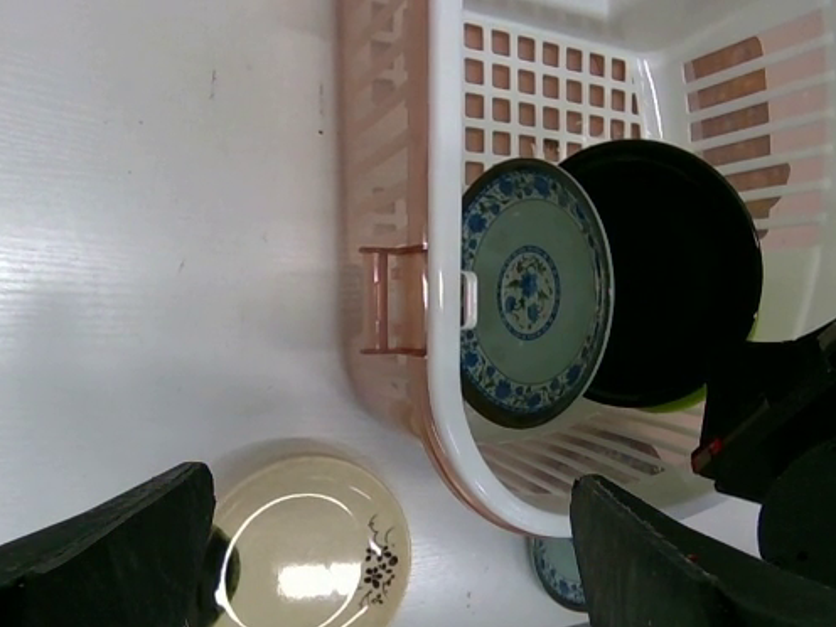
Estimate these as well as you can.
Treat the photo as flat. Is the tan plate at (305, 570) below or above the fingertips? below
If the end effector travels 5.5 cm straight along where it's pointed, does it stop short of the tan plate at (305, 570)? yes
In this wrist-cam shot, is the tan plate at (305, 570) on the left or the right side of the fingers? left
